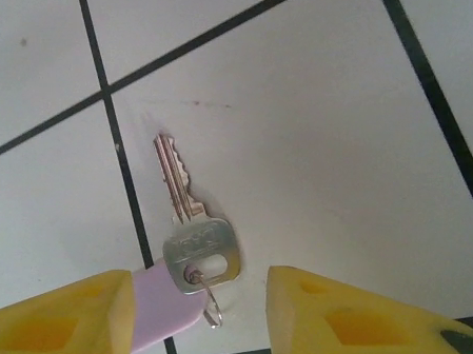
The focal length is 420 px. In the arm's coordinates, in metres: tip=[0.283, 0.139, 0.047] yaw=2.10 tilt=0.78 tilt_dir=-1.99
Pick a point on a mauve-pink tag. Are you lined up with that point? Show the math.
Mauve-pink tag: at (165, 297)
Spot straight below the gripper: (256, 266)
Error right in the image ≈ -0.031 m
Error up in the image ≈ -0.012 m
Image right, in the arm's axes = (cos(yaw), sin(yaw)) = (cos(2.10), sin(2.10)) = (-0.505, 0.863)
Image up, in the arm's axes = (-sin(yaw), cos(yaw)) = (-0.863, -0.505)
Move = error right × image right + error up × image up = -0.031 × (-0.505, 0.863) + (-0.012) × (-0.863, -0.505) = (0.026, -0.021) m
New position = tip + move = (0.283, 0.139) + (0.026, -0.021) = (0.309, 0.118) m
Distance to move = √(0.026² + (-0.021)²) = 0.033 m
Lined up (within 0.02 m)? 0.033 ≥ 0.02, so no
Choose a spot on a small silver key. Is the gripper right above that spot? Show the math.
Small silver key: at (195, 242)
Spot straight below the gripper: (256, 266)
Error right in the image ≈ -0.020 m
Error up in the image ≈ 0.006 m
Image right, in the arm's axes = (cos(yaw), sin(yaw)) = (cos(2.10), sin(2.10)) = (-0.505, 0.863)
Image up, in the arm's axes = (-sin(yaw), cos(yaw)) = (-0.863, -0.505)
Move = error right × image right + error up × image up = -0.020 × (-0.505, 0.863) + 0.006 × (-0.863, -0.505) = (0.005, -0.020) m
New position = tip + move = (0.283, 0.139) + (0.005, -0.020) = (0.288, 0.119) m
Distance to move = √(0.005² + (-0.020)²) = 0.021 m
Lined up (within 0.02 m)? 0.021 ≥ 0.02, so no
